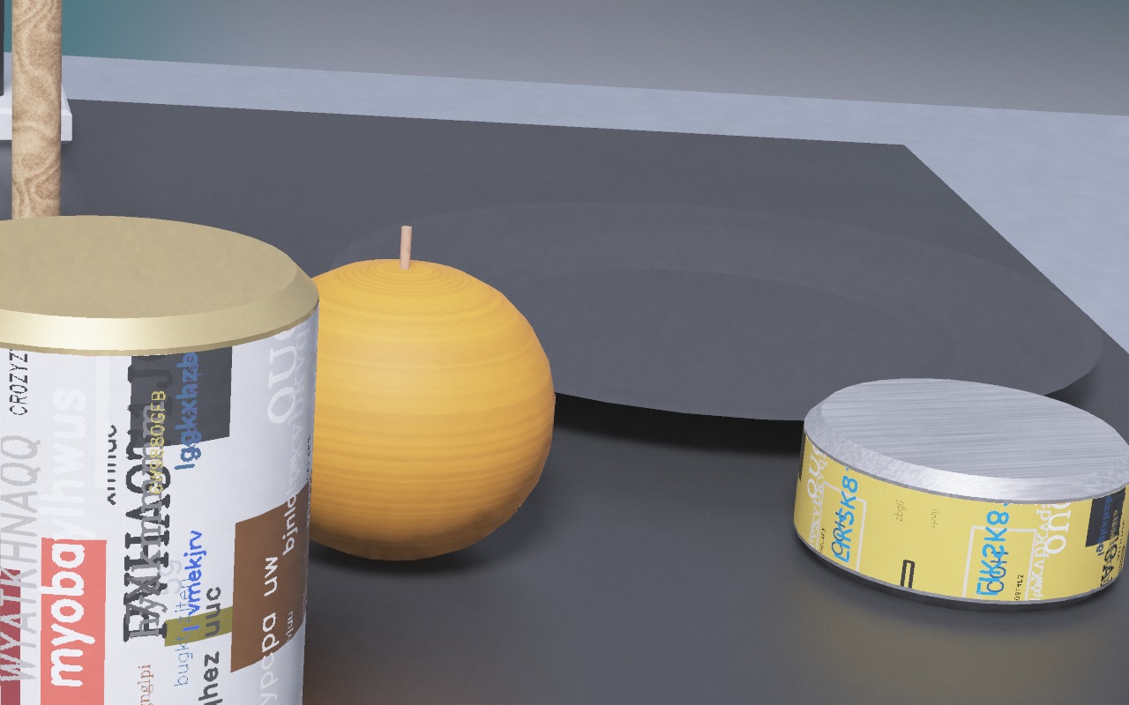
viewer distance to the can located at (x=963, y=494) ... 21.3 in
camera proximity the plate located at (x=747, y=304) vs point (x=55, y=539) ... point (x=55, y=539)
point-to-point distance the can located at (x=963, y=494)–the plate located at (x=747, y=304) ... 10.1 in
range to point (x=915, y=535) ... 21.6 in
point (x=490, y=350) vs point (x=545, y=479) closest ... point (x=490, y=350)
lens-to-point (x=37, y=133) distance ... 22.2 in
point (x=486, y=217) depth estimate ... 33.0 in
distance camera to point (x=803, y=285) ... 32.3 in
